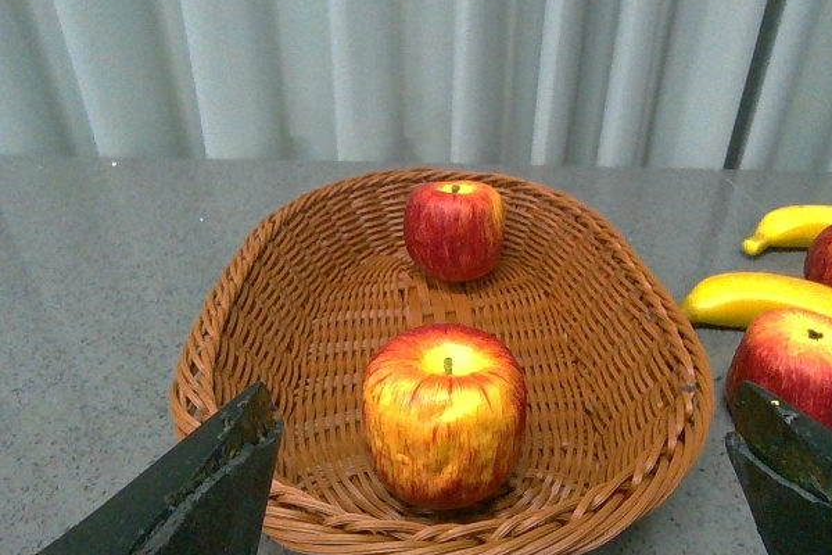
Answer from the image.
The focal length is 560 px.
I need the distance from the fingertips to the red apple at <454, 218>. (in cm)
26.2 cm
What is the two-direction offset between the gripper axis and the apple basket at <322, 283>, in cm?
left by 9.4 cm; down by 13.2 cm
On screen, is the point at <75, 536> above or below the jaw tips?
below
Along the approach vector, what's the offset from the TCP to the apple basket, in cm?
25.9 cm
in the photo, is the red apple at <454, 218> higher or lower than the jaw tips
higher
